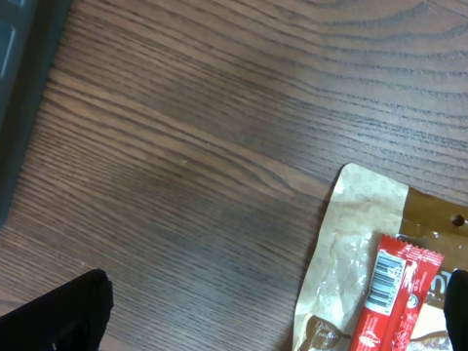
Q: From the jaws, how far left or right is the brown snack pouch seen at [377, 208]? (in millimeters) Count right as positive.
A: 63
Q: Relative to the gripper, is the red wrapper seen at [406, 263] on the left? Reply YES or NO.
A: NO.
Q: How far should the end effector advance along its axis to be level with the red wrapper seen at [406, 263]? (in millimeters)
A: 63
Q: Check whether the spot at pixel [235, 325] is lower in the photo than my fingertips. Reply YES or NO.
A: YES.
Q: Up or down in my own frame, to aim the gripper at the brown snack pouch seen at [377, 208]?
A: down
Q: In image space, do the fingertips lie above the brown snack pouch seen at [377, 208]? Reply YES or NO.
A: NO.
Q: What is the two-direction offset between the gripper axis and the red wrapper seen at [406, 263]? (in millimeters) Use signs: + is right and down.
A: 72, 46
